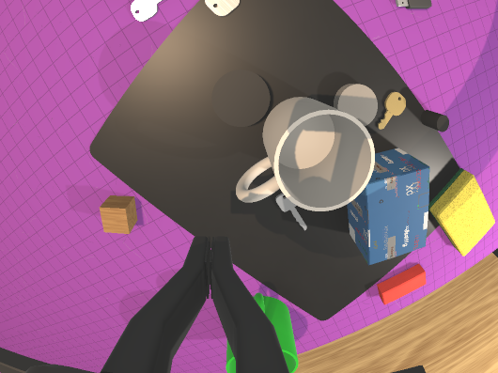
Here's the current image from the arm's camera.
Prompt: what's the side-to-side gap from the fingers to the cap at (357, 102)
Answer in cm. A rough figure will do. Format: JSON Positive means left.
Response: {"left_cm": -12}

Prompt: what's the side-to-side gap from the fingers to the key at (288, 206)
Answer in cm. A rough figure will do. Format: JSON Positive means left.
Response: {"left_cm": -7}

Prompt: what's the side-to-side gap from the fingers to the key at (392, 107)
Answer in cm. A rough figure will do. Format: JSON Count left as positive.
Response: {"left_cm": -17}

Prompt: what's the side-to-side gap from the fingers to the box at (391, 208)
Answer in cm. A rough figure will do. Format: JSON Use signs: + is left.
Response: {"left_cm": -15}

Prompt: what's the side-to-side gap from the fingers to the block at (118, 214)
Answer in cm. A rough figure will do. Format: JSON Positive means left.
Response: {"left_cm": 11}

Prompt: what's the side-to-side gap from the fingers to the key at (150, 4)
Answer in cm. A rough figure will do. Format: JSON Positive means left.
Response: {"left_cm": 7}

Prompt: In this image, is the mug at (312, 156) less than 40 centimeters from the tips of the fingers? Format: JSON
Response: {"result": true}

Prompt: Find the distance between the cap at (357, 102) and the camera. Answer in cm. A rough figure will do. Format: JSON
Response: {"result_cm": 25}

